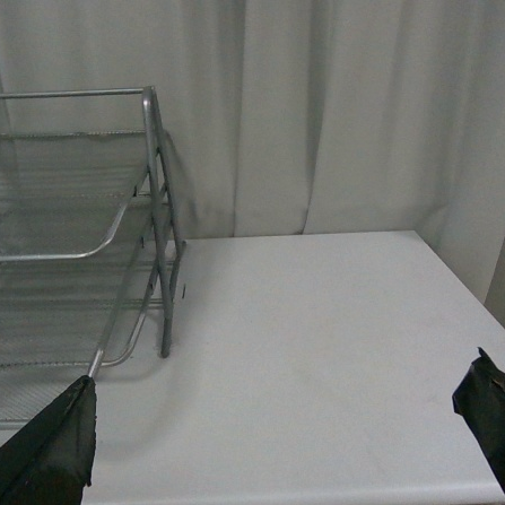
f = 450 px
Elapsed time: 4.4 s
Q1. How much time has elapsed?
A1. 4.4 seconds have elapsed.

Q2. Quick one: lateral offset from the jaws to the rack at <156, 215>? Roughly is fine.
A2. Left: 0.09 metres

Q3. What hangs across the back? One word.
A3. Curtain

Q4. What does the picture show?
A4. A metal wire rack stands on the left of a white table in front of a pale curtain, with two dark gripper fingers at the lower edges.

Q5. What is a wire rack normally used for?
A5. Holding or drying items

